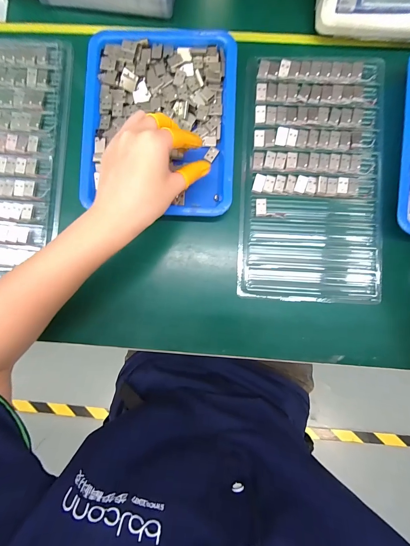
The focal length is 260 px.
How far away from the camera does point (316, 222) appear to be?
1.011 feet

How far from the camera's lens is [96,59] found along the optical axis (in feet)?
0.987

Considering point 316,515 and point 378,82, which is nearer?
point 316,515

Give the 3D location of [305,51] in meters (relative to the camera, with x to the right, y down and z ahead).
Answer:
(0.125, -0.276, 0.323)

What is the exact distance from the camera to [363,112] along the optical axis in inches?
12.14

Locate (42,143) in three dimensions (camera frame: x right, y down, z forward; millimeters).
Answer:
(-200, -160, 319)

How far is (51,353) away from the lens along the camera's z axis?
612mm

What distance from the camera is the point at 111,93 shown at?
30.6 centimetres

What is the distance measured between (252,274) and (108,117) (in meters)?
0.254

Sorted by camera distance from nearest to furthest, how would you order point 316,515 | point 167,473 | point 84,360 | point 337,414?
point 316,515, point 167,473, point 84,360, point 337,414

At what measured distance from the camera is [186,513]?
0.204m

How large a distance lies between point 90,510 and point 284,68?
475mm

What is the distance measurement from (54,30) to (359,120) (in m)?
0.392

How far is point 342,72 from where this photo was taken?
1.018ft

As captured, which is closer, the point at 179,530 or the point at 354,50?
the point at 179,530

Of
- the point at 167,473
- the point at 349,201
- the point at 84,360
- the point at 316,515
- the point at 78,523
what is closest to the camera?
the point at 78,523

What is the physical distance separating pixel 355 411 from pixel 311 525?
0.989 meters

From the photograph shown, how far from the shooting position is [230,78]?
0.298 m

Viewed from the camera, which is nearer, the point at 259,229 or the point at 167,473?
the point at 167,473

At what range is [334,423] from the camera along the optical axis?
3.335 feet

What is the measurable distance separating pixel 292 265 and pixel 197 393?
8.96 inches

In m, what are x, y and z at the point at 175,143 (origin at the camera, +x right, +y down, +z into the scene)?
(-0.028, -0.124, 0.248)

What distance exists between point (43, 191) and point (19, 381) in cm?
45.3
